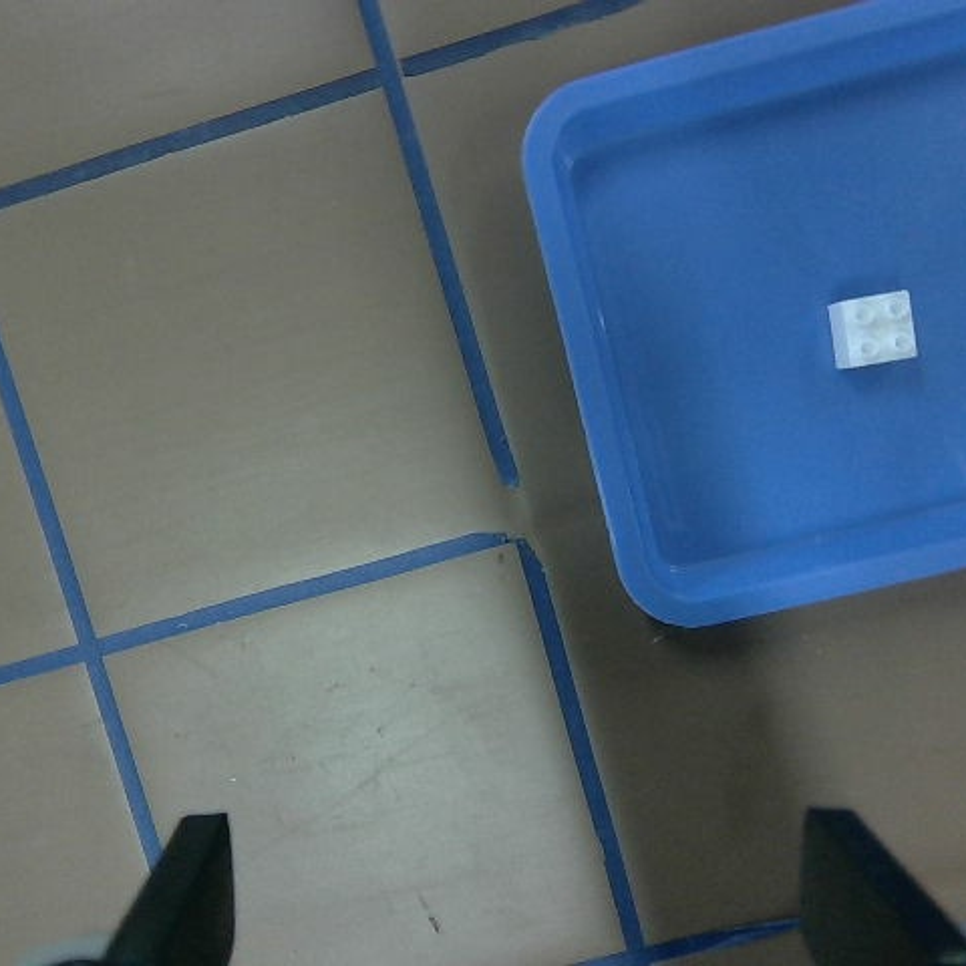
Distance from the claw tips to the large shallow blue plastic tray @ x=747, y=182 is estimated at 39 centimeters.
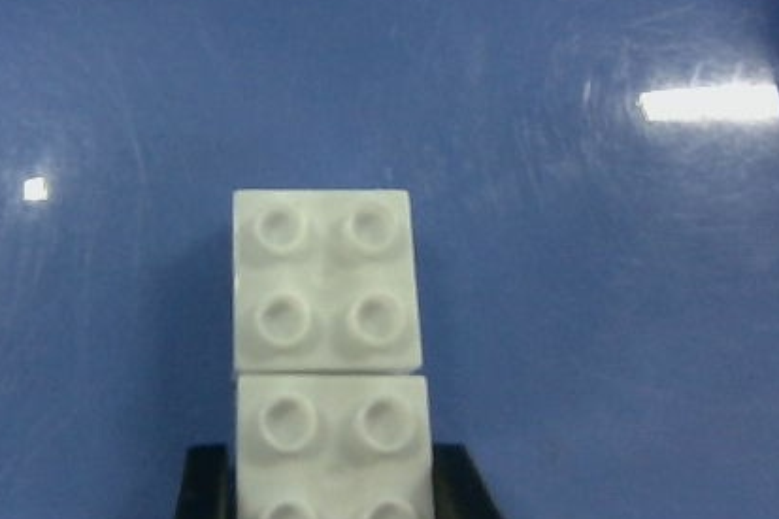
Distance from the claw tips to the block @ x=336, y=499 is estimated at 2 centimeters.
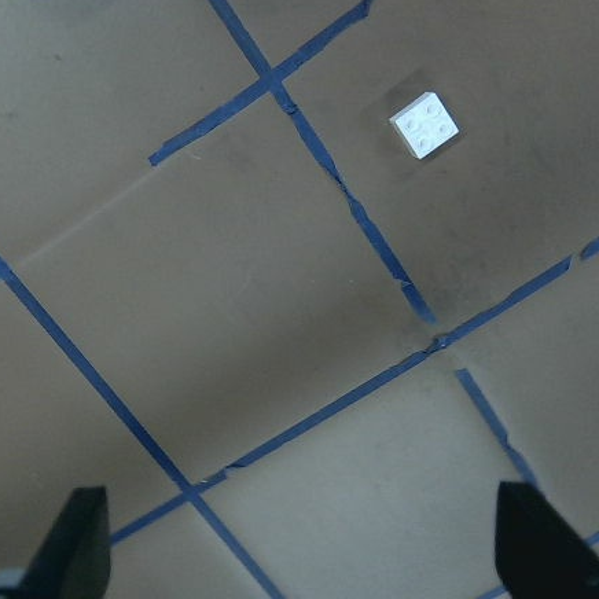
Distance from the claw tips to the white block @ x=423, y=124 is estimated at 33 centimeters.
